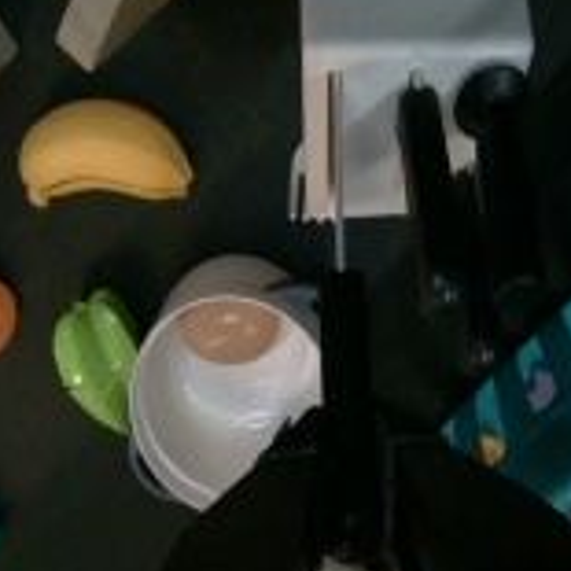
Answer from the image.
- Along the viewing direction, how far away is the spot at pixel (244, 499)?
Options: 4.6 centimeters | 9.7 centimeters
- 9.7 centimeters
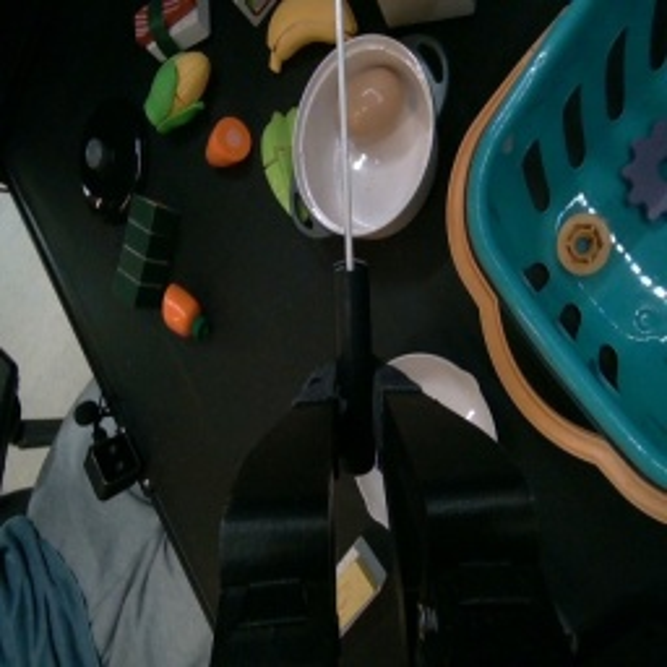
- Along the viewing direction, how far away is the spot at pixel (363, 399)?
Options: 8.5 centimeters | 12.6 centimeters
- 12.6 centimeters
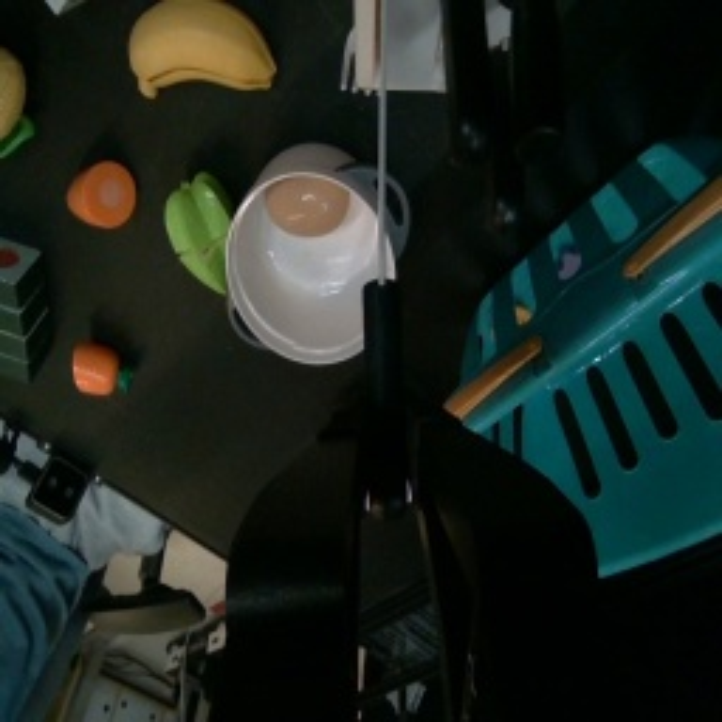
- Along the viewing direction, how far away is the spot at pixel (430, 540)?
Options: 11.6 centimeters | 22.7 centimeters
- 11.6 centimeters
